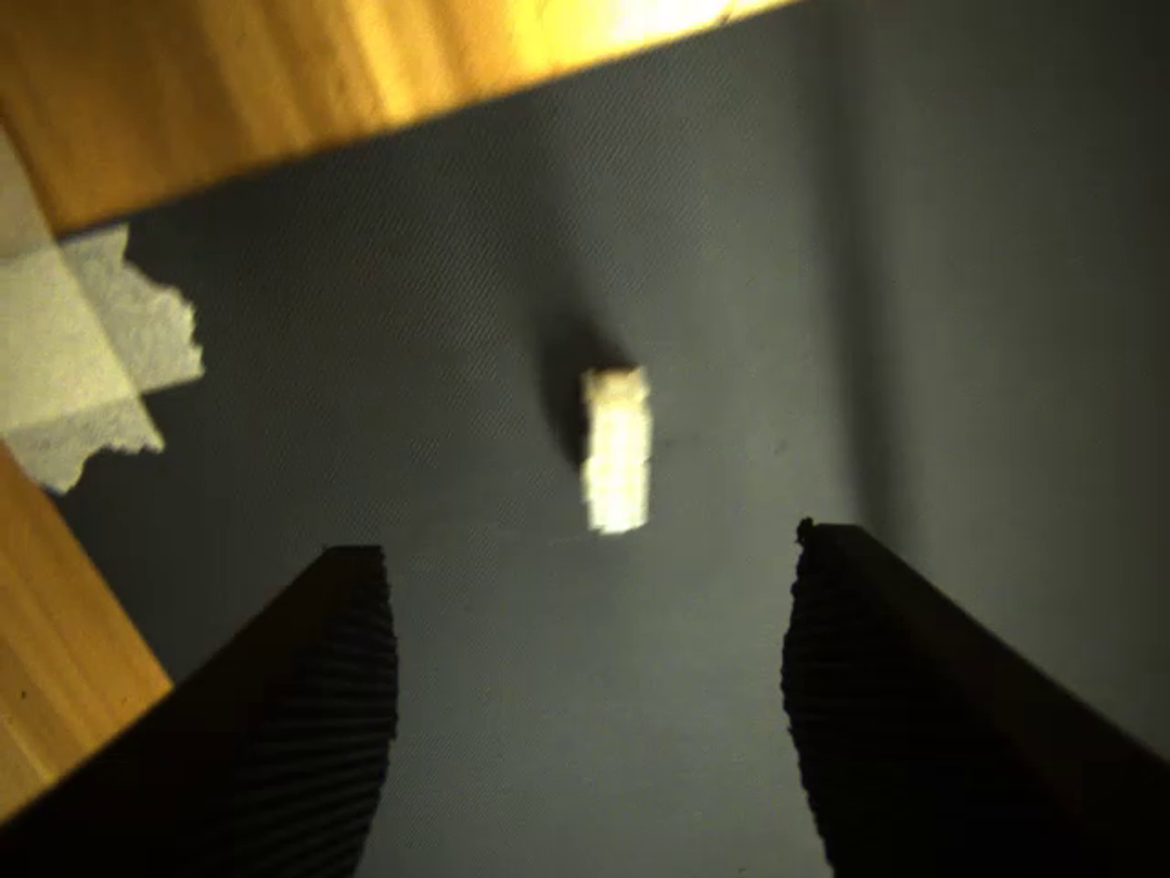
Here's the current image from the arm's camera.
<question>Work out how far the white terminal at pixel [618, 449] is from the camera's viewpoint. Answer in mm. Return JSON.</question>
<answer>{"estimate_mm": 241}</answer>
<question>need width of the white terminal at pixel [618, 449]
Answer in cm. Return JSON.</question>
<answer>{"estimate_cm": 1.4}</answer>
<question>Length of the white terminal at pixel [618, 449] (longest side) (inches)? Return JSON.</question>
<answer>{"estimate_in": 1.5}</answer>
